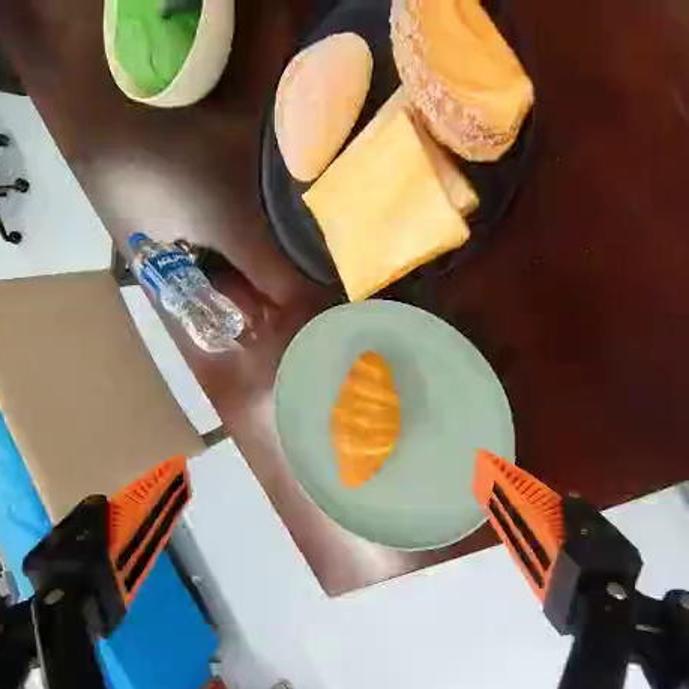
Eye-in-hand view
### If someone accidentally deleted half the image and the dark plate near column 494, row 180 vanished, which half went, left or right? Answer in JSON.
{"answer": "right"}

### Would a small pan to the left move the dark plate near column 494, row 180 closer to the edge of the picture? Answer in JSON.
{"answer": "yes"}

